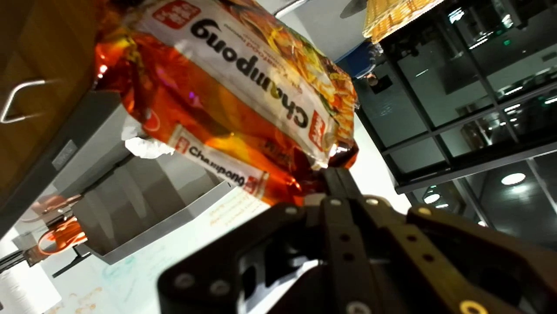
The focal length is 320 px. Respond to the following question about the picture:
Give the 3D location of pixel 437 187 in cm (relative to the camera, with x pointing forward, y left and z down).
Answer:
(601.5, -298.9, 57.1)

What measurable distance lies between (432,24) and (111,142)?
6599mm

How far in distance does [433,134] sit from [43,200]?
6282mm

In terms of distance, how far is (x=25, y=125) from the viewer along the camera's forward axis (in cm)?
48.1

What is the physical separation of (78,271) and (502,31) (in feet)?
25.326

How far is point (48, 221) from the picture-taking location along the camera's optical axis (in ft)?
2.857

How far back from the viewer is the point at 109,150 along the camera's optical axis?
526 millimetres

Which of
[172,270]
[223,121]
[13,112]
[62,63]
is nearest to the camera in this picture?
[172,270]

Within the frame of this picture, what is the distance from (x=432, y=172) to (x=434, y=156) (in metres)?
0.323

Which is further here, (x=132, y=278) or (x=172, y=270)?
(x=132, y=278)

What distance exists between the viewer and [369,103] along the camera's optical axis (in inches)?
265.58

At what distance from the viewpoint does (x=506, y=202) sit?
510.4 centimetres

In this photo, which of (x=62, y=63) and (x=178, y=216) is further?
(x=178, y=216)

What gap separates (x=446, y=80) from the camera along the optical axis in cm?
580.5

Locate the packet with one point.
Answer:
(243, 96)

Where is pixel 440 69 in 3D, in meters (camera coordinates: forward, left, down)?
(5.860, -2.951, -1.601)

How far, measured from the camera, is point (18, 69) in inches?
16.99

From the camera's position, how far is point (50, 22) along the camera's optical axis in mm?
370
